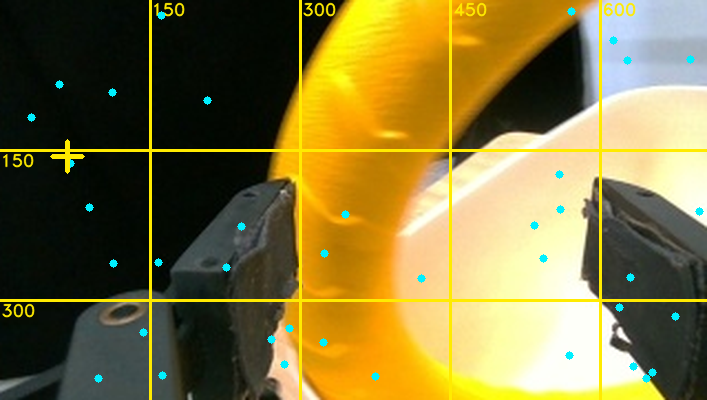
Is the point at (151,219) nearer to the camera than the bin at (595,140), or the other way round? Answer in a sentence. The bin at (595,140) is closest.
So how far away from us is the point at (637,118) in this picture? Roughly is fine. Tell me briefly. Roughly 11 inches.
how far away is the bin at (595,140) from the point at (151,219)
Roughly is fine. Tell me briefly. Somewhere around 42 inches.
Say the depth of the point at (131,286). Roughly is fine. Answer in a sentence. The point at (131,286) sits about 46 inches away.
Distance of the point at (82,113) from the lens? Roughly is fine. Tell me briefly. 40 inches.
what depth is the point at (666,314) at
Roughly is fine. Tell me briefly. About 3 inches.
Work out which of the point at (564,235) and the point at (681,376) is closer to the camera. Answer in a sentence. That's the point at (681,376).
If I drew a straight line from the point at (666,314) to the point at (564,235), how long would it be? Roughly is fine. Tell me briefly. About 9 inches apart.
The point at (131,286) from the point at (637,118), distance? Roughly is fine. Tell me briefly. Around 46 inches, point to point.
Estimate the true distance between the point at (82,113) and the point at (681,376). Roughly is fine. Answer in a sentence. That's roughly 45 inches.
